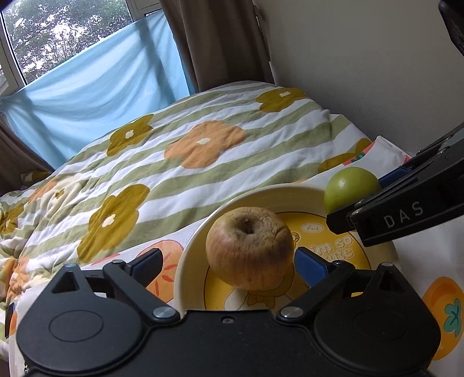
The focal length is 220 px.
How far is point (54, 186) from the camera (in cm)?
82.9
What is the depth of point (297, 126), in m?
0.656
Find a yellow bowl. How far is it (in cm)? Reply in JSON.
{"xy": [358, 257], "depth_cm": 17.9}
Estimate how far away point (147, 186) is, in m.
0.644
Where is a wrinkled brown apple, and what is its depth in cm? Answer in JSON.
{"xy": [249, 249], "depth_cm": 15.1}
